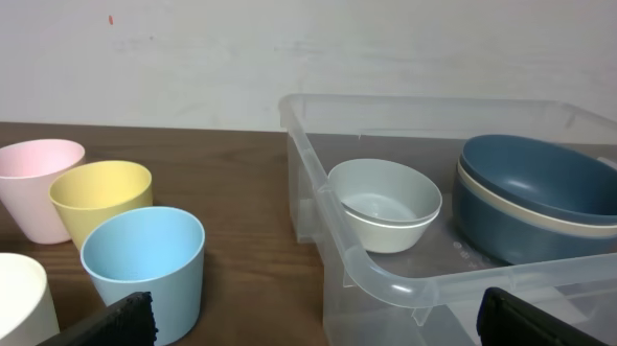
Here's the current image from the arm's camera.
the dark blue bowl at 533,171 lateral offset from jaws: 28.0 centimetres right.
the container at 404,296 offset from gripper (L/R): 4.2 centimetres right.
fingertips to the small yellow cup at 101,188: 29.3 centimetres.
